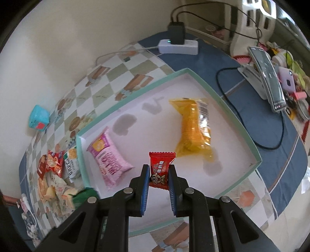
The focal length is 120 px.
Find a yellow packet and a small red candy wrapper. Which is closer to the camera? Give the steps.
Yellow packet: at (193, 132), depth ≈ 15.4 cm
Small red candy wrapper: at (160, 166), depth ≈ 11.8 cm
Comparison: 11.8 < 15.4
Answer: small red candy wrapper
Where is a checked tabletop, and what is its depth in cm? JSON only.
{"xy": [108, 85], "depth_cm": 29.9}
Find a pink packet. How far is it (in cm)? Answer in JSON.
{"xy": [110, 159], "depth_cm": 18.0}
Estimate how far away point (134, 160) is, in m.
0.211
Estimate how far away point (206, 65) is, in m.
0.250
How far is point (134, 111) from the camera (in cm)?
24.5
